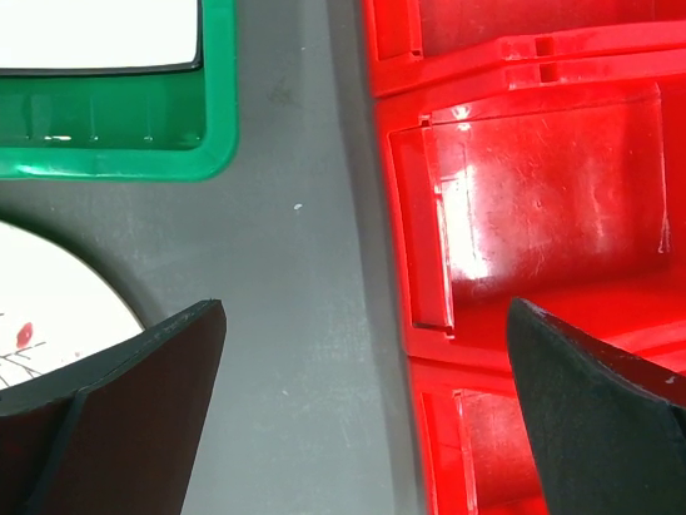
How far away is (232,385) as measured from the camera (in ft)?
0.84

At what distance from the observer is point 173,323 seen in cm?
12.2

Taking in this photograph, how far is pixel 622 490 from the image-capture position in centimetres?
8.0

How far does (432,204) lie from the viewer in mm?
207

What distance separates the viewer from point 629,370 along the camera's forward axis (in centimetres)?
8.8

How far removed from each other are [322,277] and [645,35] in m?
0.18

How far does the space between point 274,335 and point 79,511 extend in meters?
0.18

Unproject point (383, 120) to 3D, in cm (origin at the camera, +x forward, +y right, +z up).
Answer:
(22.0, 1.8, 6.2)

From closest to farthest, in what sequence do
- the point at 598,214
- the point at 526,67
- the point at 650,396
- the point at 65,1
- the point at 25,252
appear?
the point at 650,396
the point at 526,67
the point at 65,1
the point at 25,252
the point at 598,214

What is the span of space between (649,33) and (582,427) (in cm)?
16.2

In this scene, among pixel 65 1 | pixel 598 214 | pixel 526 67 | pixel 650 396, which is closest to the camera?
pixel 650 396

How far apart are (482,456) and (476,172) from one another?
16.0cm

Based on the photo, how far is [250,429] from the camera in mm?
262

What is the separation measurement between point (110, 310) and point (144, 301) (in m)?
0.02

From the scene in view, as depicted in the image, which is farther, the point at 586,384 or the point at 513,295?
the point at 513,295

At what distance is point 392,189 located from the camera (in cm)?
22.2

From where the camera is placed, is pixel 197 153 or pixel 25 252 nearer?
pixel 197 153

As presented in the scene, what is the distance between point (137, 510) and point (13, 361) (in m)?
0.18

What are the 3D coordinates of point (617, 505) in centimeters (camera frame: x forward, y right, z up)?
(8.2, 4.7, -4.3)

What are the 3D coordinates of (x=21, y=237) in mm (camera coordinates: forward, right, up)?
(228, -148, 9)

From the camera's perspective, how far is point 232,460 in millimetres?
262

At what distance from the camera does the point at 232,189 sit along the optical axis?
246 mm
